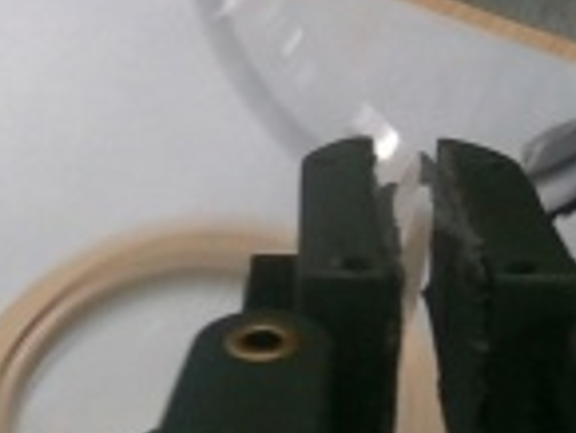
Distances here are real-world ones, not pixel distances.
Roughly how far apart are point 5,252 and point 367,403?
0.695 feet

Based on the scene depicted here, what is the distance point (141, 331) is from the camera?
25.6 centimetres

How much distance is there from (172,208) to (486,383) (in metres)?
0.21

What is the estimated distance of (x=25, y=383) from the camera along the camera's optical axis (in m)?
0.24

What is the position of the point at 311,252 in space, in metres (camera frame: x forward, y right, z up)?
(0.088, 0.003, -0.004)

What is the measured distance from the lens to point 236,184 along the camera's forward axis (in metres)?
0.29

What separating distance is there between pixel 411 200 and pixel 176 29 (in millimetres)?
258

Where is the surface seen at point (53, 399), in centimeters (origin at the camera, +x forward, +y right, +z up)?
(24.2, -6.4, -5.1)

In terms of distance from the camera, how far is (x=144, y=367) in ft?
0.82

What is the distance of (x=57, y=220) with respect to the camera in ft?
0.92

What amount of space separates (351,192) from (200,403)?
4.0cm

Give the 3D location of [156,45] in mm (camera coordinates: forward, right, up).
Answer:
(338, -50, 66)

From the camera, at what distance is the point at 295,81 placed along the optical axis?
150 mm

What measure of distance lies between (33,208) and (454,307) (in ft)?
0.72

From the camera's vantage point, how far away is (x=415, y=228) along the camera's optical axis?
0.327 ft

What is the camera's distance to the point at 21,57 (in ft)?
1.09

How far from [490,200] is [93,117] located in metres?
0.24

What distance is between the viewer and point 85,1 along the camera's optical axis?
0.35 meters
